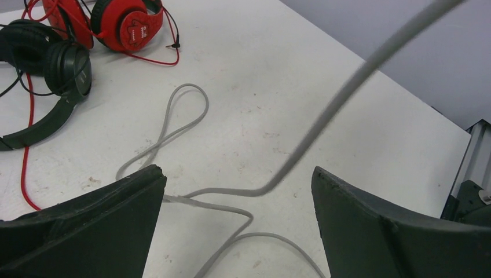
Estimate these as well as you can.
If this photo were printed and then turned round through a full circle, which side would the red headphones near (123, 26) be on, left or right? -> Left.
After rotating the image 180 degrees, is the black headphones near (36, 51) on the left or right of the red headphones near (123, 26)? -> Right.
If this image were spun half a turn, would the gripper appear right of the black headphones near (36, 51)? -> No.
